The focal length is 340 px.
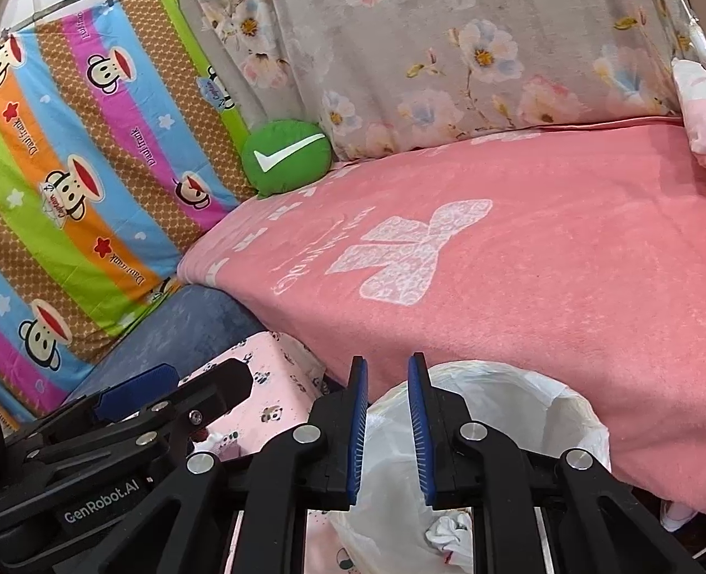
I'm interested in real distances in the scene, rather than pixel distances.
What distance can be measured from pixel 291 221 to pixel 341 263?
1.239 ft

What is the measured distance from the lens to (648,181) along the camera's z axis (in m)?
0.362

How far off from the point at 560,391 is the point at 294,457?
0.276 meters

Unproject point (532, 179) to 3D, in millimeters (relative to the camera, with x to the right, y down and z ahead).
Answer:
(314, -192, 531)

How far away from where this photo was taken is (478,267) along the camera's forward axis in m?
0.419

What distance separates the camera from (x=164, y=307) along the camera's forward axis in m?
1.034

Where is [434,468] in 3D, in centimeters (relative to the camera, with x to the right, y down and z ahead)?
(1.8, 4.2, 7.0)

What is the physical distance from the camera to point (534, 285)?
0.350 metres

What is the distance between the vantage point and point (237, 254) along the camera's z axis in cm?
88.0

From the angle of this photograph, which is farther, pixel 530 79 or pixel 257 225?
pixel 257 225

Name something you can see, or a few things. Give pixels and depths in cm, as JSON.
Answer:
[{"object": "bin liner", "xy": [523, 395], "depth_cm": 29.8}]

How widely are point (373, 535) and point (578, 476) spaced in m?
0.272

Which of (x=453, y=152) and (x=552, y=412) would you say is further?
(x=453, y=152)

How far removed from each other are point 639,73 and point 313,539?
38.03 inches

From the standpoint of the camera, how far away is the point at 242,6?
0.848 meters

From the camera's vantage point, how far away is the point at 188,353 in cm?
78.4

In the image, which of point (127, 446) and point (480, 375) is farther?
point (480, 375)

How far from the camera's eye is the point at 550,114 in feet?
2.169
